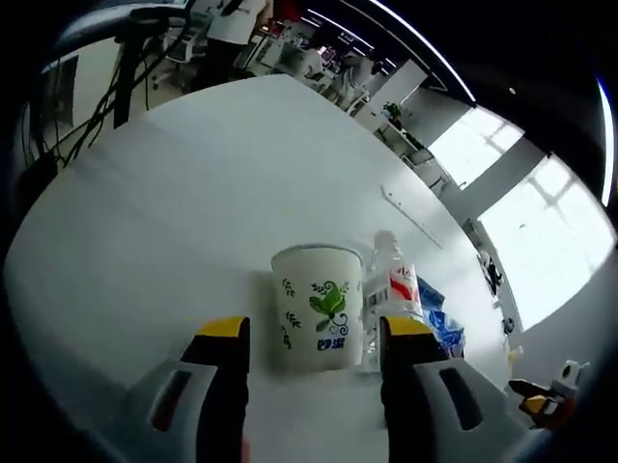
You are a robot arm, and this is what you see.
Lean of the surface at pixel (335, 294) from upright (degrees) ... 67
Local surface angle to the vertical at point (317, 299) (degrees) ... 47
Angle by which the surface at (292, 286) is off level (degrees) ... 65
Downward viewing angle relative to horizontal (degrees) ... 41
